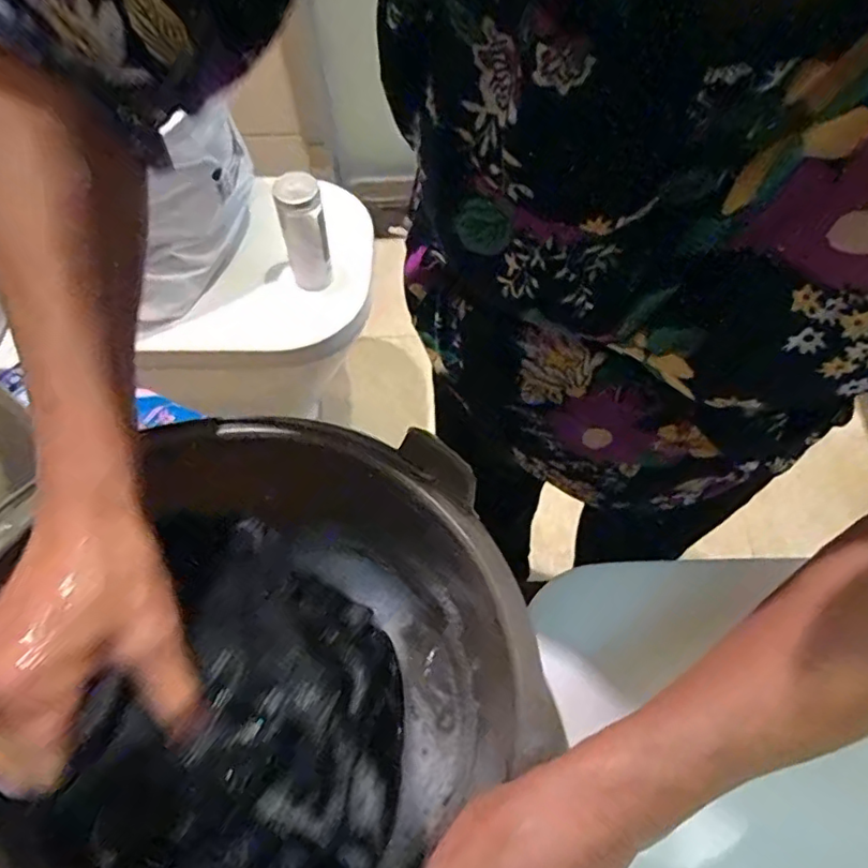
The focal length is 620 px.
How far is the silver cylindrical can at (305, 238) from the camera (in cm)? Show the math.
Opposite edges: (291, 172), (320, 291)
True size ≈ 16.3 cm
Size in pixels = sqrt((320 - 291)^2 + (291 - 172)^2) = 122 px
Distance = focal length * true size / size in pixels = 620 * 16.3 / 122 = 82.8 cm
